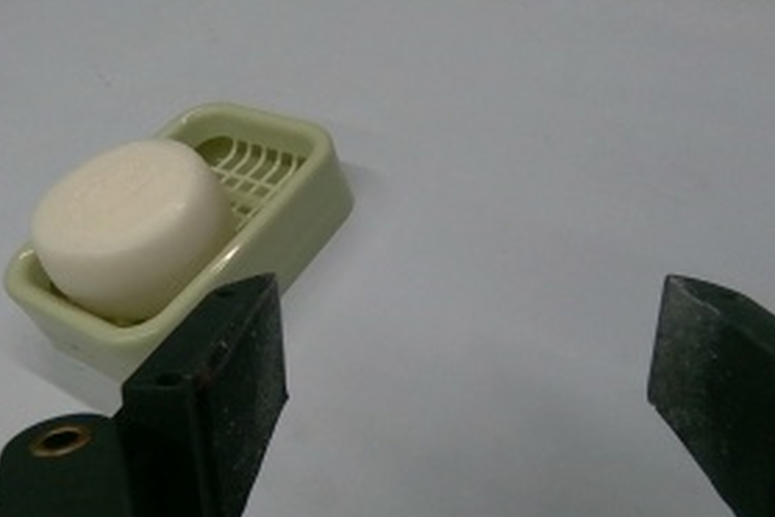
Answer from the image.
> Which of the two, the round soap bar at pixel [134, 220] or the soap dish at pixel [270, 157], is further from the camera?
soap dish
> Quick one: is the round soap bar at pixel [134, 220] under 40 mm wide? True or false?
False
